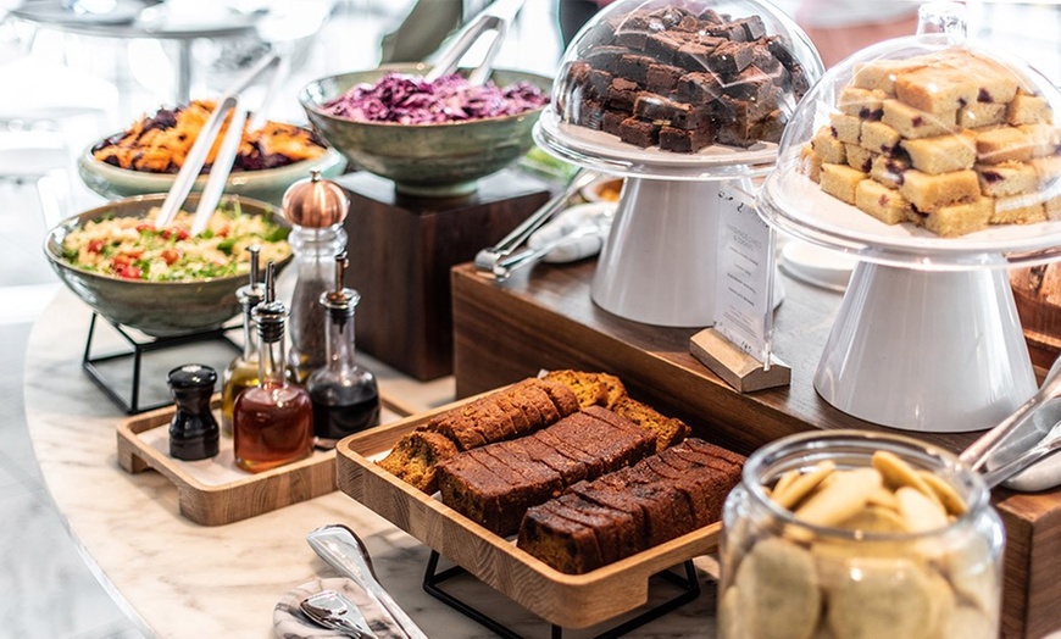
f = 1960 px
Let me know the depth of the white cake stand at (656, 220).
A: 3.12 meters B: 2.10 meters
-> B
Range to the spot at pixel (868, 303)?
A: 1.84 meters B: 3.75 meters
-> A
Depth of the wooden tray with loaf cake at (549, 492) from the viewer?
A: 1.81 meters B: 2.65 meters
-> A
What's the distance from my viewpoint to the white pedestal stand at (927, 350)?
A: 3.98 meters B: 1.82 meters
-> B
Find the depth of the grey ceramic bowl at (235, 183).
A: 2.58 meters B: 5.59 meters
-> A
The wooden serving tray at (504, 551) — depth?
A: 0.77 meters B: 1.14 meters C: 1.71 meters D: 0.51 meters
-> C
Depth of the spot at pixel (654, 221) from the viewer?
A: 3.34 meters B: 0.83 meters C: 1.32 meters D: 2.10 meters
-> D
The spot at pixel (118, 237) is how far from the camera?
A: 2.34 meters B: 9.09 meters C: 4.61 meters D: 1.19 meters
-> A
